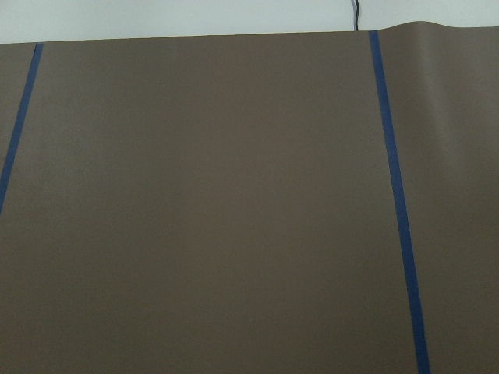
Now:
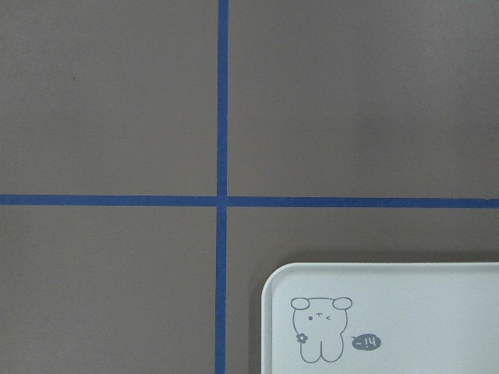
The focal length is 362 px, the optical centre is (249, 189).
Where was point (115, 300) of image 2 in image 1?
out of view
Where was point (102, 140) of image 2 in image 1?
out of view
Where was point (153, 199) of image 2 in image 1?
out of view
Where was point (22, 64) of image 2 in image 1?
out of view
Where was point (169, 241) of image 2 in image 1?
out of view
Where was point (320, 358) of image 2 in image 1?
out of view
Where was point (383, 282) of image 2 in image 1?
out of view
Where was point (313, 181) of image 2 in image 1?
out of view
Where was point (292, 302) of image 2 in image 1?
out of view
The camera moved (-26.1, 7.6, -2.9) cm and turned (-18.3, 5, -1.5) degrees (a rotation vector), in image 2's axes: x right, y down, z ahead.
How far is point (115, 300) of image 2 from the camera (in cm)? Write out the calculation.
In image 1: out of view, so can't triangulate
Depth by eye ~ 34.4 cm
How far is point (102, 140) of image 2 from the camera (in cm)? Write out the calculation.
In image 1: out of view, so can't triangulate
Depth by eye ~ 34.9 cm
